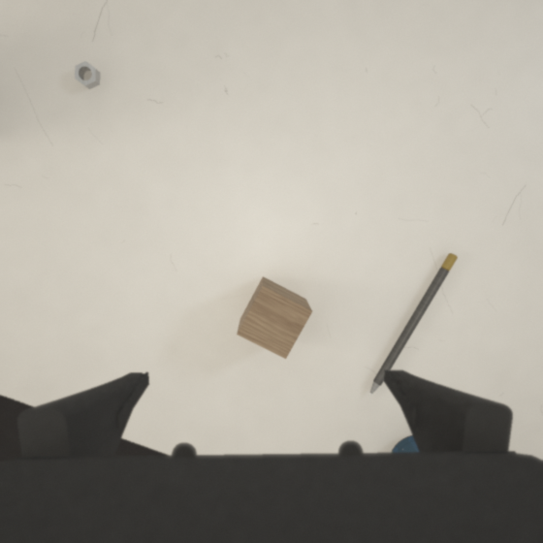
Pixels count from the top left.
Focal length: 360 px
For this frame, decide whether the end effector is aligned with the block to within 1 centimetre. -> no
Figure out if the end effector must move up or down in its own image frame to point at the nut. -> up
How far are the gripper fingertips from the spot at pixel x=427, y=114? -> 27.6 centimetres
